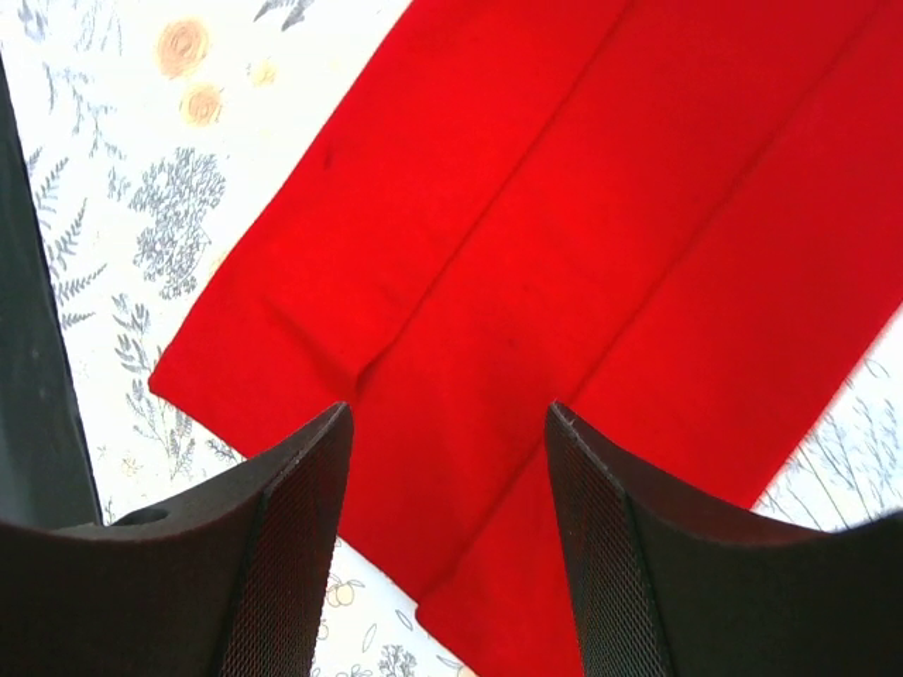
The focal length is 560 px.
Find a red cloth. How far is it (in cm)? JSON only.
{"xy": [622, 210], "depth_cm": 24.7}
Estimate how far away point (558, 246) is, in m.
0.252
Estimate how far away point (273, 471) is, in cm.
9.5
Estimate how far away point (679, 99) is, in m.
0.249
